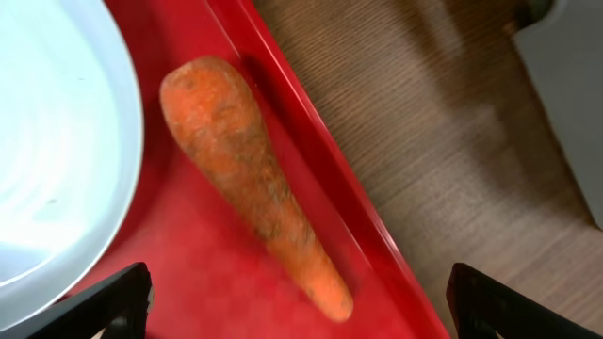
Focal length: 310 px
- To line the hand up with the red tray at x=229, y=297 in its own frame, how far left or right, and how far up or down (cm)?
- 3.8 centimetres to the left, 6.0 centimetres down
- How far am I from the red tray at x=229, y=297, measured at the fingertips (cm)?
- Roughly 8.5 centimetres
